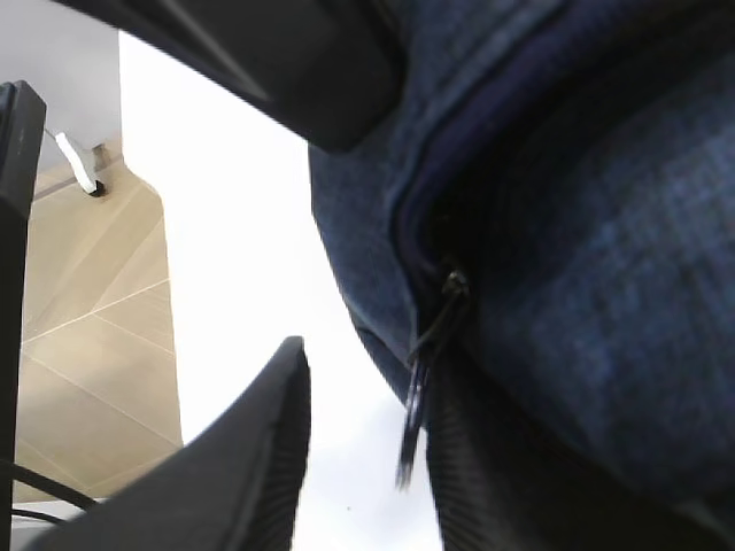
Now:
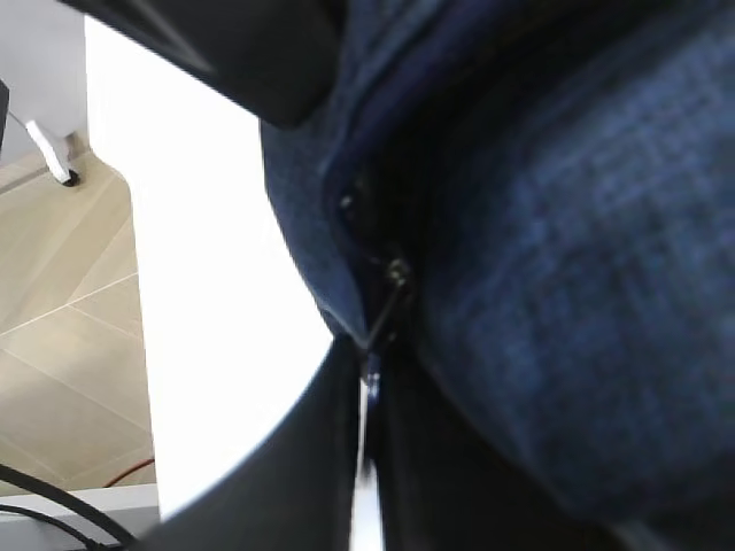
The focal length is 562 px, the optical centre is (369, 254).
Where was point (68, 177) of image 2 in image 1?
[94, 187]
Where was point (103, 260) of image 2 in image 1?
[128, 269]
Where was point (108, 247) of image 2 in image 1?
[133, 256]
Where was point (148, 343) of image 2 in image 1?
[183, 353]
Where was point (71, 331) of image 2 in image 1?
[96, 339]
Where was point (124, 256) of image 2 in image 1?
[148, 266]
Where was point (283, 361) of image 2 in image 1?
[317, 372]
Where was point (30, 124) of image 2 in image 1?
[59, 136]
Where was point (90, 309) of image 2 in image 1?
[114, 317]
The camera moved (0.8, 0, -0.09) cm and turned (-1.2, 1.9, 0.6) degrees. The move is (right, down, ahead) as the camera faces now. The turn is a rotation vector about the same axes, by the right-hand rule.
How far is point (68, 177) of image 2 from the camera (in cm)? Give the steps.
Match in image 1: (94, 187)
Lens distortion: small
With the camera's turn undone = (94, 187) rotated by (1.2, -1.9, -0.6) degrees = (69, 177)
Parallax in x = 69 - 68 = 1 px, too small to triangulate
Estimated depth ≈ 181.2 cm
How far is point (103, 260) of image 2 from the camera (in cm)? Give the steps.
Match in image 1: (128, 269)
Lens distortion: small
With the camera's turn undone = (128, 269) rotated by (1.2, -1.9, -0.6) degrees = (106, 260)
Parallax in x = 106 - 103 = 3 px, too small to triangulate
Estimated depth ≈ 160.4 cm
